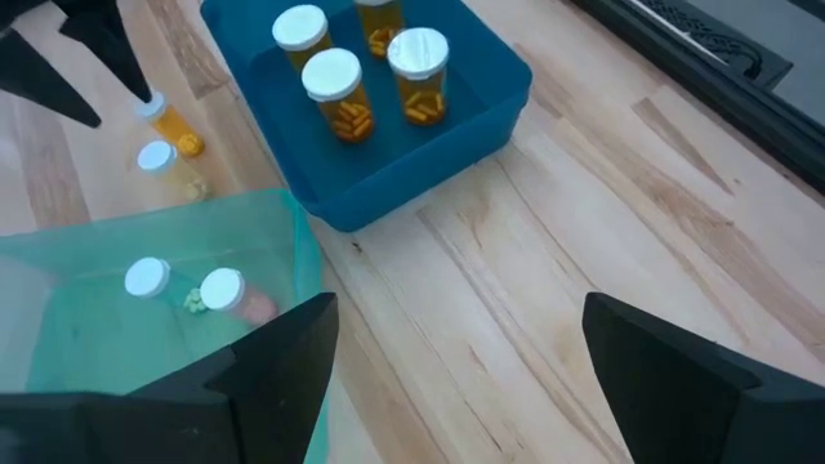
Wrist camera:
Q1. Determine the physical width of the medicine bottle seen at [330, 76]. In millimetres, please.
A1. 36 mm

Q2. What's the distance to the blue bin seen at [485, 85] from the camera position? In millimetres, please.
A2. 351 mm

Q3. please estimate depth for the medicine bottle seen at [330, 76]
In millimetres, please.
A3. 311 mm

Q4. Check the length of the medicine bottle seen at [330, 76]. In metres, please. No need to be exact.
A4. 0.07 m

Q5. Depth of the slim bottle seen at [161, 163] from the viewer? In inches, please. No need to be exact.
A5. 12 in

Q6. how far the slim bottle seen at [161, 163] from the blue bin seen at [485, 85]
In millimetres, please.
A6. 261 mm

